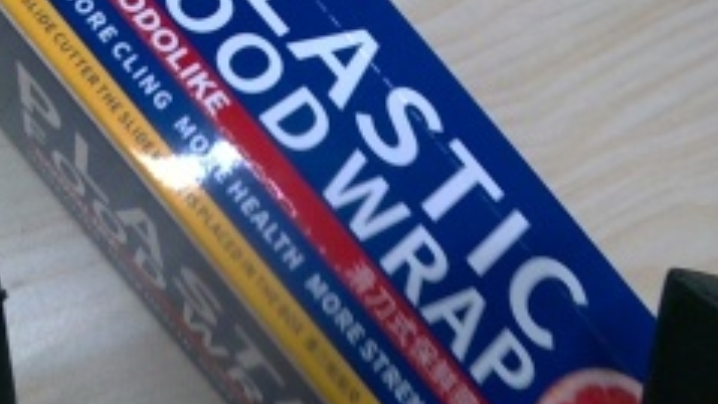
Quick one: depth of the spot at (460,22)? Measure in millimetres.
About 183 mm from the camera.

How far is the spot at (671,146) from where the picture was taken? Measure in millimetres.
201 mm.

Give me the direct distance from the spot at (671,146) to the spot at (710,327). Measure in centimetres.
Close to 13.2 cm.

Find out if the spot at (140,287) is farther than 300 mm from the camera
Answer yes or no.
no

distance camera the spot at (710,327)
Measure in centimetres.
8.1 cm or so.

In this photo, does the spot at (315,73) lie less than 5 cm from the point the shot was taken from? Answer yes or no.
no

